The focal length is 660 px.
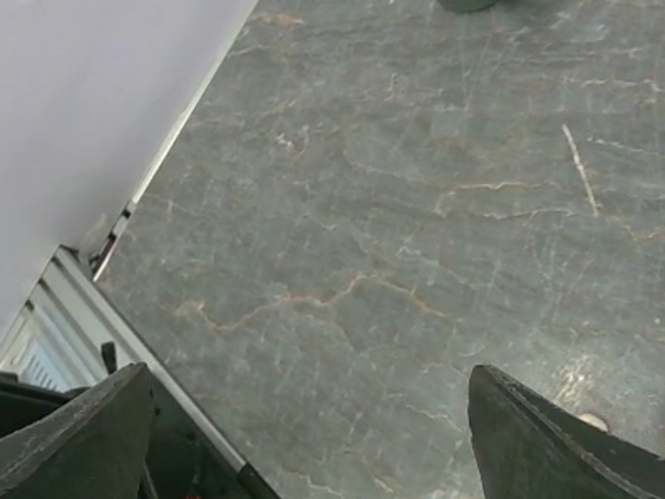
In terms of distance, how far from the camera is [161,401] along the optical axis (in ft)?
1.844

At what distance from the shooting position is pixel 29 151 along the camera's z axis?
0.647 meters

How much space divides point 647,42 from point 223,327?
0.378m

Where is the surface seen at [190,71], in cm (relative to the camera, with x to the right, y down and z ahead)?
(-15.6, -19.4, 72.3)

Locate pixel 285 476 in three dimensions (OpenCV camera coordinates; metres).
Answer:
(-0.035, 0.170, 0.481)

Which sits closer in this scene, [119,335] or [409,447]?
[409,447]

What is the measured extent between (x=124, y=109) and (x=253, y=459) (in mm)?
400

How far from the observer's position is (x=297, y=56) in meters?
0.600

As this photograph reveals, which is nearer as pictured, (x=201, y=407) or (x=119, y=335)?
(x=201, y=407)

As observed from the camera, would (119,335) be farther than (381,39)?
Yes

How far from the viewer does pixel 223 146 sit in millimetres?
620

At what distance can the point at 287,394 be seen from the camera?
1.646 feet

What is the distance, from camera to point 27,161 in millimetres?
650

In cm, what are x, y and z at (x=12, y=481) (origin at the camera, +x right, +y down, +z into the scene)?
(-4.1, 3.0, 8.1)

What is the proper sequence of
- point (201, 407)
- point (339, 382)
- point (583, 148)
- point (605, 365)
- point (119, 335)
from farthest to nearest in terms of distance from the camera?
point (119, 335) → point (201, 407) → point (339, 382) → point (583, 148) → point (605, 365)

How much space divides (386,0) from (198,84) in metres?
0.236

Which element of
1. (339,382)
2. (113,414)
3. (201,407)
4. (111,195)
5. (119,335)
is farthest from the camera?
(111,195)

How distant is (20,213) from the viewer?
67.2 cm

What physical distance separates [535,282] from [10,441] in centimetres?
37.3

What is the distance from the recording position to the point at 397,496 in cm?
43.1

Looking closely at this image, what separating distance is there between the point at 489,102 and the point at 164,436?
359mm

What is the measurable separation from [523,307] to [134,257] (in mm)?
390

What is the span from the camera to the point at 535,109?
1.507 ft
